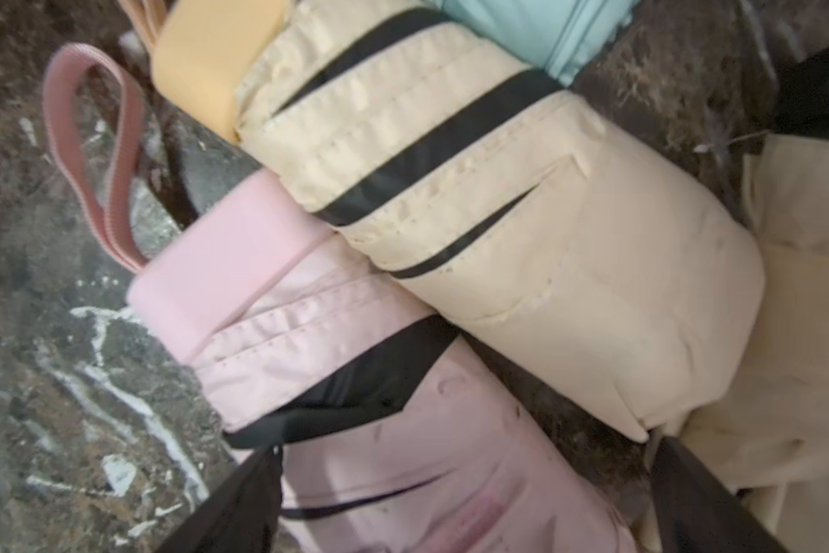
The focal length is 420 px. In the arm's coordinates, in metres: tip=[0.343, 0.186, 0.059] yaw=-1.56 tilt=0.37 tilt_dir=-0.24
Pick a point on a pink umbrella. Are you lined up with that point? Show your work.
Pink umbrella: at (317, 348)
Spot straight below the gripper: (463, 449)
Gap right in the image ≈ -0.035 m
Gap up in the image ≈ 0.023 m
Image right, in the arm's axes = (cos(yaw), sin(yaw)) = (cos(-1.56), sin(-1.56)) = (0.011, -1.000)
Image up, in the arm's axes = (-sin(yaw), cos(yaw)) = (1.000, 0.011)
Move = gap right × image right + gap up × image up = -0.035 × (0.011, -1.000) + 0.023 × (1.000, 0.011) = (0.023, 0.035) m
Target = tip + move = (0.343, 0.186) + (0.023, 0.035) = (0.366, 0.221) m
Length of the move = √(0.023² + 0.035²) = 0.042 m
Lined up (within 0.02 m)? 0.042 ≥ 0.02, so no
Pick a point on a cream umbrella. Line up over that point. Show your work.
Cream umbrella: at (499, 191)
Spot straight below the gripper: (463, 449)
Gap right in the image ≈ 0.008 m
Gap up in the image ≈ 0.059 m
Image right, in the arm's axes = (cos(yaw), sin(yaw)) = (cos(-1.56), sin(-1.56)) = (0.011, -1.000)
Image up, in the arm's axes = (-sin(yaw), cos(yaw)) = (1.000, 0.011)
Move = gap right × image right + gap up × image up = 0.008 × (0.011, -1.000) + 0.059 × (1.000, 0.011) = (0.059, -0.007) m
Target = tip + move = (0.343, 0.186) + (0.059, -0.007) = (0.402, 0.179) m
Length of the move = √(0.059² + (-0.007)²) = 0.059 m
Lined up before the move (within 0.02 m)? 0.059 ≥ 0.02, so no
